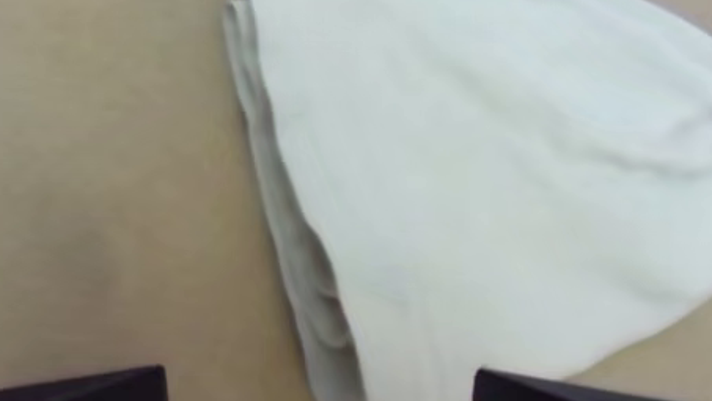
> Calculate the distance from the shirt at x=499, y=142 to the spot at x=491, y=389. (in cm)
I get 11.2 cm.
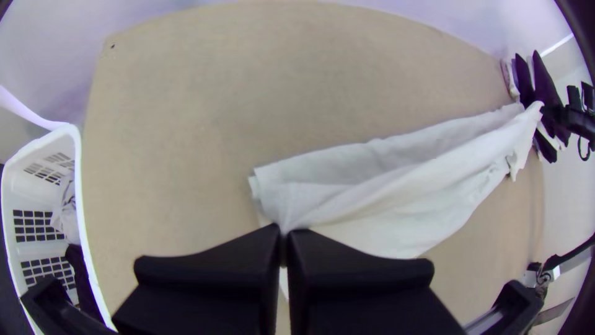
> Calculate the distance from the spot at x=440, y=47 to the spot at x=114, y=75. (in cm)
I get 54.0 cm.
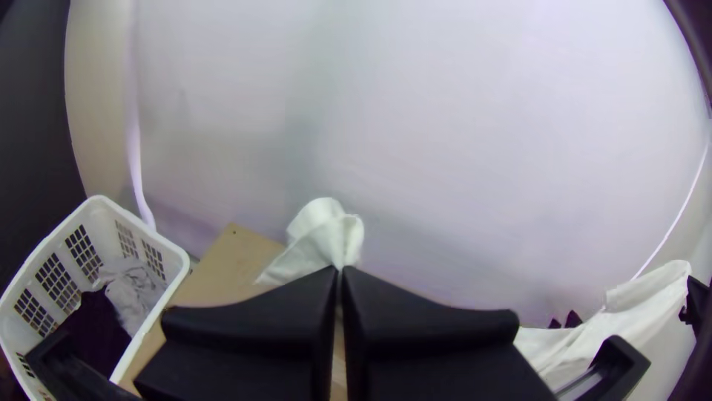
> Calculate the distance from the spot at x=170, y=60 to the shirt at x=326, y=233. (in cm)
I get 60.2 cm.
